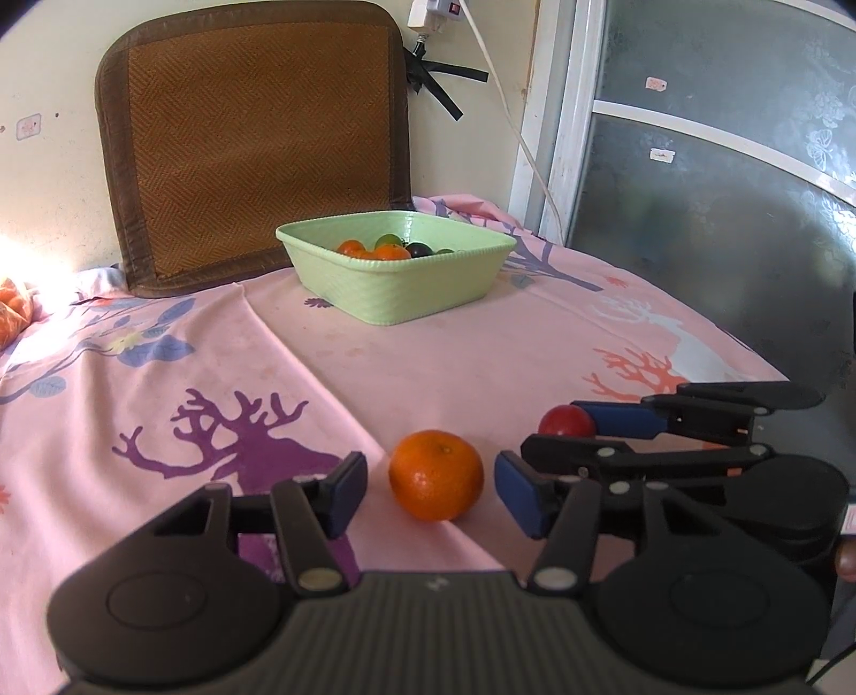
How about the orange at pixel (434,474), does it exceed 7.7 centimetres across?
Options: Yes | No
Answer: No
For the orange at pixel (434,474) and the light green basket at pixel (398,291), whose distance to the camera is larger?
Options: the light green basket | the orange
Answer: the light green basket
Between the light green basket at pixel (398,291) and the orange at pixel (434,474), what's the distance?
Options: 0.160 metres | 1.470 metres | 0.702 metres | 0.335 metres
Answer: 0.160 metres
